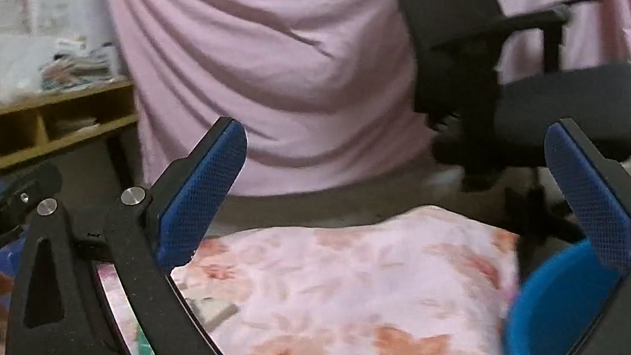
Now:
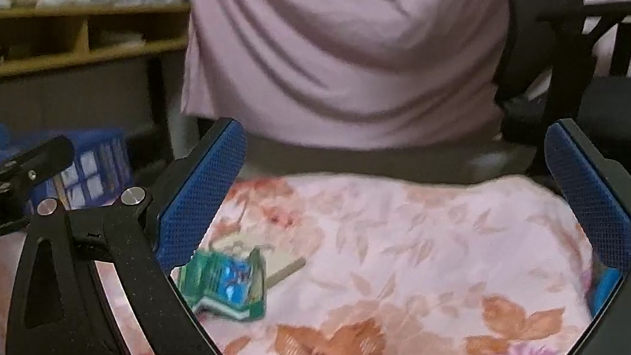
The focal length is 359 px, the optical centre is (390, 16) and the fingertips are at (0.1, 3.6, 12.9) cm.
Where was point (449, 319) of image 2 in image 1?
[348, 347]
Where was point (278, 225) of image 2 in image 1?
[216, 279]
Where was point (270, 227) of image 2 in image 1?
[209, 282]
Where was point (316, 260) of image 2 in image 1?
[247, 305]
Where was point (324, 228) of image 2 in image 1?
[252, 278]
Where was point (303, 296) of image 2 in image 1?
[235, 335]
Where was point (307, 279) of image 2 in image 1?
[239, 321]
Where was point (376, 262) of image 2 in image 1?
[294, 302]
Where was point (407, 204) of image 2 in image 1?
[319, 248]
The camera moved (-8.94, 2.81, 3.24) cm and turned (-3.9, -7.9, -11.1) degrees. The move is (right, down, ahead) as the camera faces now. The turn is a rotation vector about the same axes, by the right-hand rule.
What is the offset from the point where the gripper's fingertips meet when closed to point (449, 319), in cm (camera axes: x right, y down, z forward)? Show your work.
Same point in image 1: (348, 347)
Lens distortion: too large to triangulate
Estimated depth ≈ 16.9 cm
Right of the camera ≈ 3.8 cm
Down from the camera ≈ 19.7 cm
From the fingertips = (right, down, depth) - fingertips = (3.8, 19.7, 16.9) - (0.1, 3.6, 12.9) = (3.7, 16.1, 4.0) cm
Between the fingers? no
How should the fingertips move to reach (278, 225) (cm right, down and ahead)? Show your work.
Same point in image 1: (216, 279)
Lens distortion: too large to triangulate
Estimated depth ≈ 28.2 cm
Right of the camera ≈ -10.4 cm
Down from the camera ≈ 19.5 cm
From the fingertips = (right, down, depth) - fingertips = (-10.4, 19.5, 28.2) - (0.1, 3.6, 12.9) = (-10.5, 15.9, 15.3) cm
Between the fingers? no
